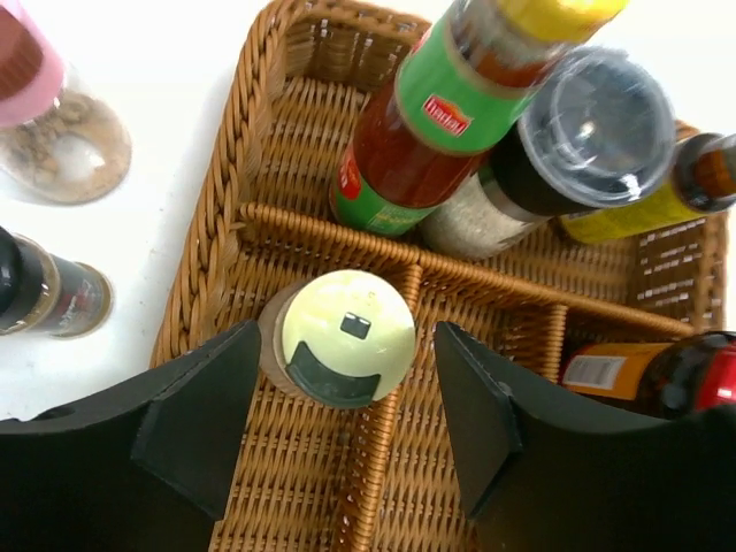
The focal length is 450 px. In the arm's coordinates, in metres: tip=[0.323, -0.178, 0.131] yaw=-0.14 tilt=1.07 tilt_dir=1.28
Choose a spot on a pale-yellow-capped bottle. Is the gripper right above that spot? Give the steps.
Pale-yellow-capped bottle: at (349, 337)
Where the gripper would land: (344, 332)
Gap right in the image ≈ 0.001 m
Gap up in the image ≈ -0.002 m
Image right, in the arm's axes = (cos(yaw), sin(yaw)) = (cos(-0.14), sin(-0.14)) = (0.990, -0.140)
Image up, in the arm's axes = (-sin(yaw), cos(yaw)) = (0.140, 0.990)
Move = gap right * image right + gap up * image up = 0.001 * (0.990, -0.140) + (-0.002) * (0.140, 0.990) = (0.001, -0.002) m
New position = tip + move = (0.323, -0.178) + (0.001, -0.002) = (0.324, -0.180) m
Length of the move = sqrt(0.001^2 + (-0.002)^2) = 0.002 m
Lined up (within 0.02 m)? 0.002 < 0.02, so yes
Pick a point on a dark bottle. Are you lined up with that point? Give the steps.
Dark bottle: at (45, 294)
Where the gripper would land: (344, 332)
Gap right in the image ≈ -0.104 m
Gap up in the image ≈ 0.015 m
Image right, in the arm's axes = (cos(yaw), sin(yaw)) = (cos(-0.14), sin(-0.14)) = (0.990, -0.140)
Image up, in the arm's axes = (-sin(yaw), cos(yaw)) = (0.140, 0.990)
Move = gap right * image right + gap up * image up = -0.104 * (0.990, -0.140) + 0.015 * (0.140, 0.990) = (-0.101, 0.029) m
New position = tip + move = (0.323, -0.178) + (-0.101, 0.029) = (0.222, -0.149) m
Length of the move = sqrt((-0.101)^2 + 0.029^2) = 0.105 m
Lined up (within 0.02 m)? 0.105 >= 0.02, so no
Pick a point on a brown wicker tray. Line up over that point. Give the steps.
Brown wicker tray: at (231, 220)
Where the gripper would land: (344, 332)
Gap right in the image ≈ -0.040 m
Gap up in the image ≈ 0.055 m
Image right, in the arm's axes = (cos(yaw), sin(yaw)) = (cos(-0.14), sin(-0.14)) = (0.990, -0.140)
Image up, in the arm's axes = (-sin(yaw), cos(yaw)) = (0.140, 0.990)
Move = gap right * image right + gap up * image up = -0.040 * (0.990, -0.140) + 0.055 * (0.140, 0.990) = (-0.032, 0.060) m
New position = tip + move = (0.323, -0.178) + (-0.032, 0.060) = (0.291, -0.118) m
Length of the move = sqrt((-0.032)^2 + 0.060^2) = 0.068 m
Already lined up (within 0.02 m)? 0.068 >= 0.02, so no
